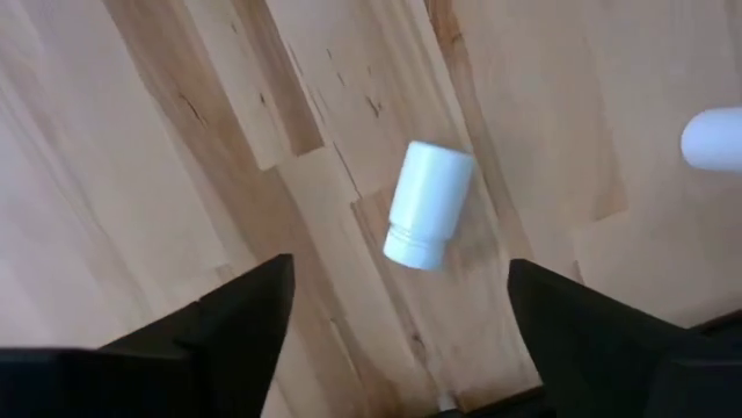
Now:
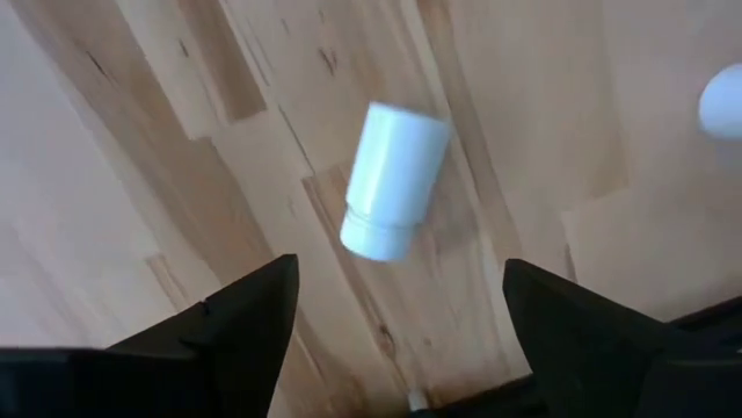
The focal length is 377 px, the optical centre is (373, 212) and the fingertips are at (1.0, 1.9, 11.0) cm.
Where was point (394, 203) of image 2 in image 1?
[430, 221]
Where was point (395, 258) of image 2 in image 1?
[431, 267]
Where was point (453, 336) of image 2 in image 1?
[479, 344]
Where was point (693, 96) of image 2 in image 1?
[677, 135]
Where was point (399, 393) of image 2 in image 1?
[430, 398]
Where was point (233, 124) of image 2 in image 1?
[296, 157]
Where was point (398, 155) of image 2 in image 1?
[434, 181]
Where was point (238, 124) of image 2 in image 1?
[300, 158]
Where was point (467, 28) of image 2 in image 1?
[486, 80]
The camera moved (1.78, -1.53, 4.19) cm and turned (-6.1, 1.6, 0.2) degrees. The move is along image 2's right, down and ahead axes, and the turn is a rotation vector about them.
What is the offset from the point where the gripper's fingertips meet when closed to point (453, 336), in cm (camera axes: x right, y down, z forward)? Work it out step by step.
Same point in image 1: (479, 344)
Lens distortion: small
With the camera's turn undone = (479, 344) rotated by (6.1, -1.6, -0.2) degrees = (465, 299)
Shift in y = 299 − 336 = -37 px
Pixels from centre = 299 − 212 = 87 px
Depth = (focal length × move down − pixels from centre × move ahead) / shift = (377 × (-1.53) − 87 × 4.19) / (-37) = (-576.81 − 364.53) / (-37) = -941.34 / (-37) = 25.4 cm
Right of the camera = (x − centre x) × depth / focal length = (453 − 373) × 25.4 / 377 = 5.4 cm
Down from the camera = (y − centre y) × depth / focal length = (336 − 212) × 25.4 / 377 = 8.4 cm
From the fingertips = (right, down, depth) − fingertips = (5.4, 8.4, 25.4) − (1.0, 1.9, 11.0) = (4.4, 6.5, 14.4) cm
Would the fingertips close on that exact spot? no
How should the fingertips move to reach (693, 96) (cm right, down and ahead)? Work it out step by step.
Same point in image 1: (677, 135)
Lens distortion: small
With the camera's turn undone = (677, 135) rotated by (6.1, -1.6, -0.2) degrees = (668, 93)
Shift in x = 668 − 693 = -25 px
Pixels from centre = 668 − 373 = 295 px
Depth = (focal length × move right − pixels from centre × move ahead) / shift = (377 × 1.78 − 295 × 4.19) / (-25) = (671.06 − 1236.05) / (-25) = -564.99 / (-25) = 22.6 cm
Right of the camera ≈ 19.5 cm
Down from the camera ≈ -7.0 cm
From the fingertips = (right, down, depth) − fingertips = (19.5, -7.0, 22.6) − (1.0, 1.9, 11.0) = (18.5, -8.9, 11.6) cm
Would the fingertips close on that exact spot? no
